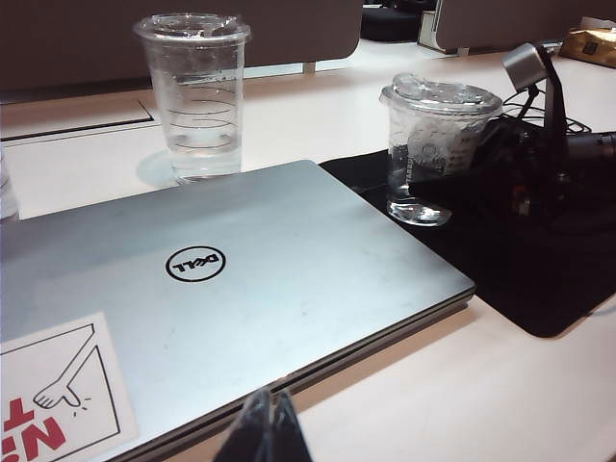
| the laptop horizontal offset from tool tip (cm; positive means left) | 4.8 |
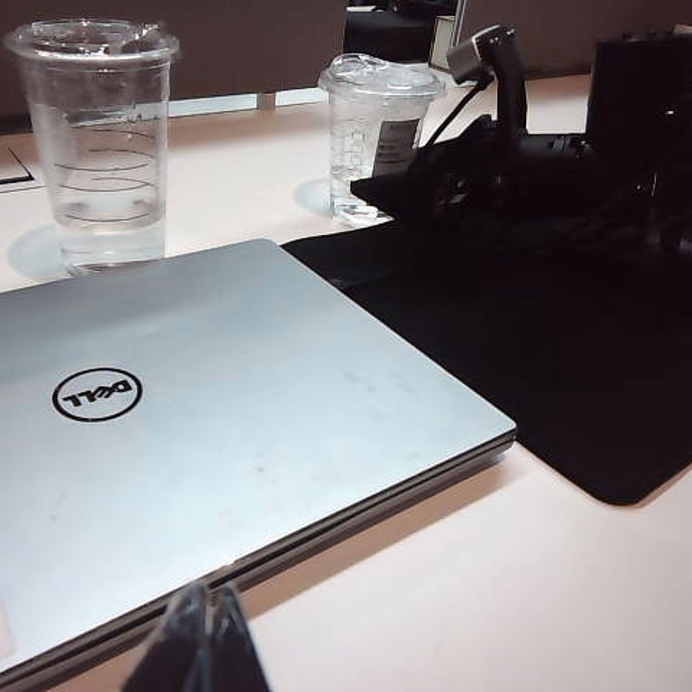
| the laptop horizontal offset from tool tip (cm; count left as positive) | 4.8 |
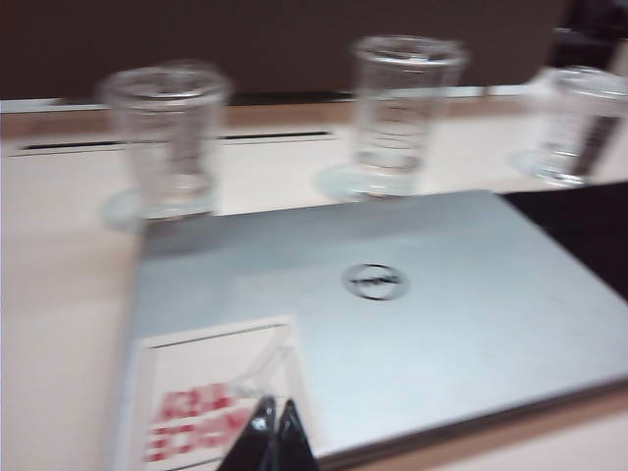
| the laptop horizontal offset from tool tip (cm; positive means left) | -8.5 |
